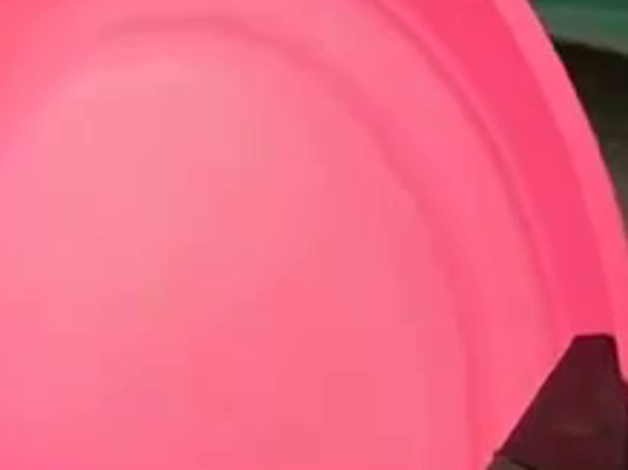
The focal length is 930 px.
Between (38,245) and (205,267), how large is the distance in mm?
35

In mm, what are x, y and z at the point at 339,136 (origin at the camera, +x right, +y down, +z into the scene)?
(4, -14, 136)

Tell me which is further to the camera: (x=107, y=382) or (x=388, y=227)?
(x=107, y=382)

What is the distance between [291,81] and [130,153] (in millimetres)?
32

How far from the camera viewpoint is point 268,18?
0.143 metres

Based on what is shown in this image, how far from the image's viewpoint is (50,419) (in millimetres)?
163

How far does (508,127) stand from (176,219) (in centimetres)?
6.1

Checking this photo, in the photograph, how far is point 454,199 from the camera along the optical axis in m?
0.122

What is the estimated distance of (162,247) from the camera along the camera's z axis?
0.154m

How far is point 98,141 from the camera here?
164 millimetres

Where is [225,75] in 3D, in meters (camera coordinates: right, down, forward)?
(-0.012, -0.024, 0.149)

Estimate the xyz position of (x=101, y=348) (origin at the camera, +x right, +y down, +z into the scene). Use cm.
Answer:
(-3.2, 1.8, 15.9)

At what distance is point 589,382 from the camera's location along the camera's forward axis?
0.089 meters

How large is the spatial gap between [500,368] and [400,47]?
4.5 cm

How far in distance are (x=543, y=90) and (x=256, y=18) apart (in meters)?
0.059

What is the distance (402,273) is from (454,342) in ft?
0.041

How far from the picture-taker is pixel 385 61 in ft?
0.425

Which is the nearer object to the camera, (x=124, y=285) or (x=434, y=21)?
(x=434, y=21)

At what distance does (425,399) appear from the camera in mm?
123

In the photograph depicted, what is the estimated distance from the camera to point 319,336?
0.135 m

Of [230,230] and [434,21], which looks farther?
[230,230]
